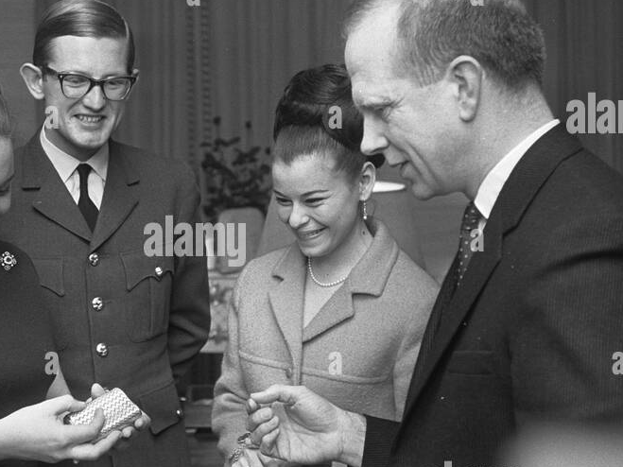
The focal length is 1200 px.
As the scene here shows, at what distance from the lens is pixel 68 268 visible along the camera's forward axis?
2204 mm

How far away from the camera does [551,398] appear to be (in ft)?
4.79

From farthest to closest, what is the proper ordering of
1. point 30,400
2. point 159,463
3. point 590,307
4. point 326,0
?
point 326,0 → point 159,463 → point 30,400 → point 590,307

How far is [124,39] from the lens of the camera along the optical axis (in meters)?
2.17

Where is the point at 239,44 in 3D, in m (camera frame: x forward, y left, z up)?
(6.30, 0.38, 0.98)

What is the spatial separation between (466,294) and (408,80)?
30 centimetres

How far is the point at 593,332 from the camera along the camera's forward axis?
1.45 metres

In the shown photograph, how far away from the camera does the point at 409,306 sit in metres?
2.09

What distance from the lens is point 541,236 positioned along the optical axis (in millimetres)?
1539

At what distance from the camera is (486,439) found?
5.33 feet

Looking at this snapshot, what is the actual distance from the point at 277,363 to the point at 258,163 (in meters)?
4.07

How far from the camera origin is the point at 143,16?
20.1ft

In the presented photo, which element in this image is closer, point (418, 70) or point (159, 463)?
point (418, 70)

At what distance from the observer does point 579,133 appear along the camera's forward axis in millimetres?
4937

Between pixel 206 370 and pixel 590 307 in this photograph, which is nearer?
pixel 590 307

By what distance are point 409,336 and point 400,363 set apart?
0.16 ft

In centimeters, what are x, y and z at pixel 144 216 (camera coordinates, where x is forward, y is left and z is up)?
(227, 32, 3)

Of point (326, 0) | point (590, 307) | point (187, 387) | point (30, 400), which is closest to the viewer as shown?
point (590, 307)

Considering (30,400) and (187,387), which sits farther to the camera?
(187,387)

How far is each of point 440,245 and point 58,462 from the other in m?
4.53

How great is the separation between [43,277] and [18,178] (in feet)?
0.65

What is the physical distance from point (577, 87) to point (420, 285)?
439cm

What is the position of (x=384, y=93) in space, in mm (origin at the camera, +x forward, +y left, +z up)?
(1661, -98, 191)
